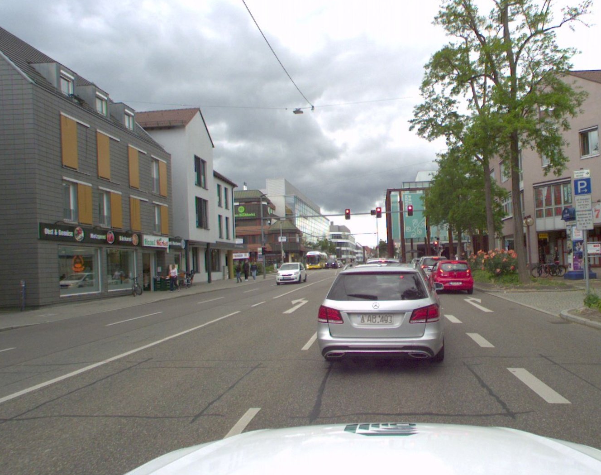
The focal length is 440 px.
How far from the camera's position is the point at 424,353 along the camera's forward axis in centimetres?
639

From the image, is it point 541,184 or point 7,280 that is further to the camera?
point 541,184

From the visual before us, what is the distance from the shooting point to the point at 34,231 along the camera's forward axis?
1966 centimetres

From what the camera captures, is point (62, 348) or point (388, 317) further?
point (62, 348)

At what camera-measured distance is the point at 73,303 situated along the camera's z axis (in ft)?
69.9

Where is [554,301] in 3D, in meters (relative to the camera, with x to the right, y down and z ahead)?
(8.50, 2.10, 13.34)

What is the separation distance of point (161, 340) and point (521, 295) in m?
13.2

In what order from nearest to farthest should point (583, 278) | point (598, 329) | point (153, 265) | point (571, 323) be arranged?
point (598, 329), point (571, 323), point (583, 278), point (153, 265)

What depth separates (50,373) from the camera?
6.91m

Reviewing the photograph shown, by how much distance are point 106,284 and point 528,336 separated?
2112 cm

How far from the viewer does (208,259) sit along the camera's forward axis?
3816cm

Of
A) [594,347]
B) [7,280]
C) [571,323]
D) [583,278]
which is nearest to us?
[594,347]

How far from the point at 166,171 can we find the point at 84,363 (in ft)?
81.6

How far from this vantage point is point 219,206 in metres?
47.3

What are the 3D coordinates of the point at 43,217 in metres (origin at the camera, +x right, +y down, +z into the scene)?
(-10.16, -0.73, 20.04)

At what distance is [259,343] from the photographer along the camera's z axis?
27.5 ft

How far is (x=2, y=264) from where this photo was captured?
19.8 m

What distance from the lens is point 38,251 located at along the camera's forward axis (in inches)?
774

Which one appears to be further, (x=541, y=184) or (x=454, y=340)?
(x=541, y=184)

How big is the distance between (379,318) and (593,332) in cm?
532

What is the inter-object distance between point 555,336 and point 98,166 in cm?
2227

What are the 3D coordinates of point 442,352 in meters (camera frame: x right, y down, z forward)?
(2.12, 1.68, 6.15)

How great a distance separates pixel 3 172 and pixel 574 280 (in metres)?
26.7
